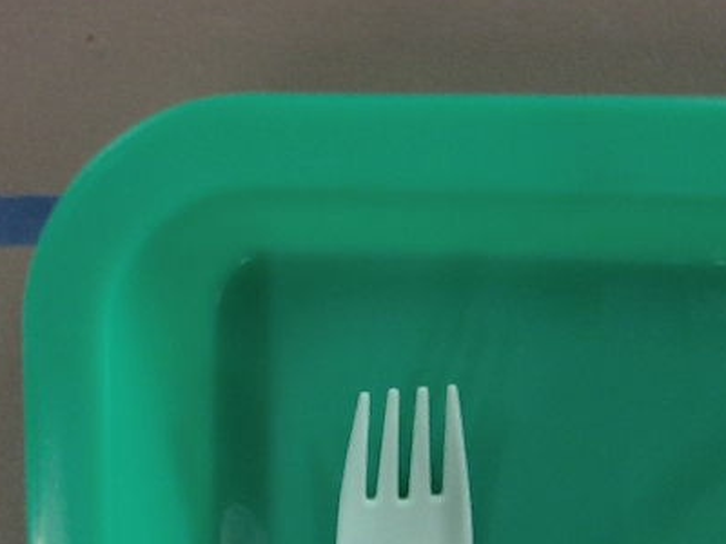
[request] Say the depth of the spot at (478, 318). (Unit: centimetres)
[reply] 15.8 centimetres
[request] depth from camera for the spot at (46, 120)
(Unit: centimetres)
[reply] 16.2 centimetres
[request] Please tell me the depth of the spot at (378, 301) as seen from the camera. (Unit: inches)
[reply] 6.2 inches
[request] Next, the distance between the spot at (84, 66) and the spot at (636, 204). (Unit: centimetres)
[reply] 10.4 centimetres
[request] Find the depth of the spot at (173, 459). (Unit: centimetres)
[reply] 14.9 centimetres
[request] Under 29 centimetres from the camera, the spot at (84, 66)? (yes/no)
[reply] yes
